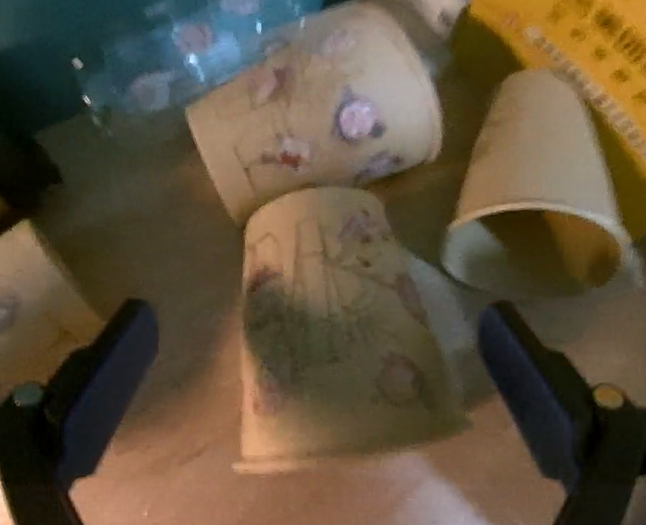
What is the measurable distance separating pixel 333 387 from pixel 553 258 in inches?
4.75

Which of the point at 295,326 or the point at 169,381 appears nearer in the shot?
the point at 295,326

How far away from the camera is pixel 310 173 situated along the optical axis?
136 mm

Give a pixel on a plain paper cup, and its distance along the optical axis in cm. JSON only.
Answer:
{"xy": [538, 194], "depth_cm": 11.5}

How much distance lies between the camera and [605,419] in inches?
2.72

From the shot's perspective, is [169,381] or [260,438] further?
[169,381]

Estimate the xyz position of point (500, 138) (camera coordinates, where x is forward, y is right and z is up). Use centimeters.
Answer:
(14.3, 6.5, 4.3)

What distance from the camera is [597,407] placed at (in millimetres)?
73

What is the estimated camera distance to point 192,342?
0.154 meters

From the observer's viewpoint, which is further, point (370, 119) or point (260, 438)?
point (370, 119)

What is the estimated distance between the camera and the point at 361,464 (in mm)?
145

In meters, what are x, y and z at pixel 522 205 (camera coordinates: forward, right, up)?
(0.116, 0.058, 0.015)

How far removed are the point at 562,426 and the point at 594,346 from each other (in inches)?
4.56

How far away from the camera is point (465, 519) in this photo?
0.455 ft

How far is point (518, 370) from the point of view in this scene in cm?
9.3

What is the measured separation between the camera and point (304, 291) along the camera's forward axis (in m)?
0.112

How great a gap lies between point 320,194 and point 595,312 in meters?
0.138

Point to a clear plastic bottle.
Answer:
(191, 46)

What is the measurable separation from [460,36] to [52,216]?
0.221m
